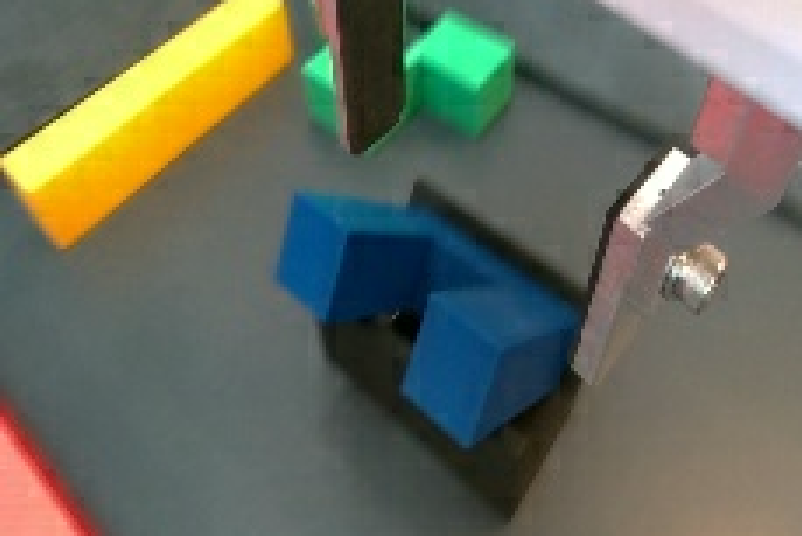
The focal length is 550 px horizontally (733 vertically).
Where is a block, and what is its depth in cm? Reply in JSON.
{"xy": [92, 159], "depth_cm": 33.7}
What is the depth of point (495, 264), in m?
0.28
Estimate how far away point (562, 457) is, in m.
0.27
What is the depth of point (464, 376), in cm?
18.9
